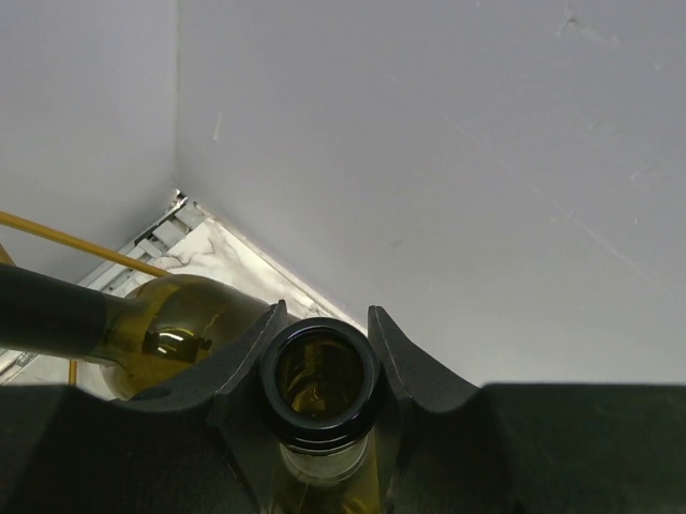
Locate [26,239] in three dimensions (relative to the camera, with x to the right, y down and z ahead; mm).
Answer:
(-230, -16, 298)

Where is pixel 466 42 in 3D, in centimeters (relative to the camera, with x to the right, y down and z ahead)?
(5.9, -10.7, 20.3)

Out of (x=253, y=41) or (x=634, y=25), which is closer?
(x=634, y=25)

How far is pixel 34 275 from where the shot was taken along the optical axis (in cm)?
14.6

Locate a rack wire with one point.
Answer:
(75,246)

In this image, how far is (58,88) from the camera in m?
0.242

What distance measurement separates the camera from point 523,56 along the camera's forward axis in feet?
0.639

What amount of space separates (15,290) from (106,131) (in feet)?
0.665

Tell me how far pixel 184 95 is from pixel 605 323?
1.152 feet

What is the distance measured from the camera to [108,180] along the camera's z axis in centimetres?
33.8

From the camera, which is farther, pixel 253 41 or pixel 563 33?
pixel 253 41

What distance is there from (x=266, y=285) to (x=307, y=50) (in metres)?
0.227

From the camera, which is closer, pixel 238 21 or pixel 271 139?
pixel 238 21

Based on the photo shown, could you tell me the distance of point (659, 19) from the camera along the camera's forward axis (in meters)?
0.162

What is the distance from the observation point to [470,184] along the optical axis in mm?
258

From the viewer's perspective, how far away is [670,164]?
193mm

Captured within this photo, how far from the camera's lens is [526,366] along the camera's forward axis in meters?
0.343

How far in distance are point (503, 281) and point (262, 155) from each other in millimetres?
209
